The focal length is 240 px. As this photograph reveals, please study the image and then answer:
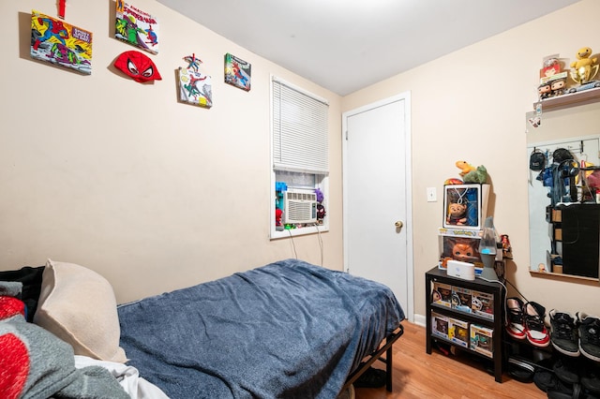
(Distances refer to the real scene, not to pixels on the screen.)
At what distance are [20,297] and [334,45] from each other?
256cm

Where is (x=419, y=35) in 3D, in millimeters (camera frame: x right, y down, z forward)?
(1002, -1379, 1983)

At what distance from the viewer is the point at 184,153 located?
1782mm

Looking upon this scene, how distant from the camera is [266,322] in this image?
1.22 meters

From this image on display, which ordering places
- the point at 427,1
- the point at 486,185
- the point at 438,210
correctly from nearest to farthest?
1. the point at 427,1
2. the point at 486,185
3. the point at 438,210

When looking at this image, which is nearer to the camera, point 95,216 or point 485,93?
point 95,216

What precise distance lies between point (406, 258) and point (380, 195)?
747mm

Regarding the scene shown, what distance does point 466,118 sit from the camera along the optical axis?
217cm

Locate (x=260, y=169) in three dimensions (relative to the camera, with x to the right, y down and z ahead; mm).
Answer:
(-383, -293, 2275)

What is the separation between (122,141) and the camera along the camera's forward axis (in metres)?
1.51

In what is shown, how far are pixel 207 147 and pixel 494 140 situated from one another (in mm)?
2405

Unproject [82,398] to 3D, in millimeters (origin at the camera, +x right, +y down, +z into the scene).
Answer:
(-484, 444, 528)

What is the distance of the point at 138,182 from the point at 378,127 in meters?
2.42

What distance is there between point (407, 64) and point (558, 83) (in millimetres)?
1185

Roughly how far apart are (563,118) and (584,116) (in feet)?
0.31

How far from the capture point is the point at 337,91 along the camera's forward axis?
3037mm

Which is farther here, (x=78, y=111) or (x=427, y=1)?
(x=427, y=1)

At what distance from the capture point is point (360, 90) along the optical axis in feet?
9.70

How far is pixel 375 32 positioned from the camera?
1949 millimetres

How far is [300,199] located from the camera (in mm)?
2596

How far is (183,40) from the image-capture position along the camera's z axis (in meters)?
1.78

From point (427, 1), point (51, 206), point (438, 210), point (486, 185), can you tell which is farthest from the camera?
point (438, 210)

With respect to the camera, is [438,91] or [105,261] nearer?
[105,261]
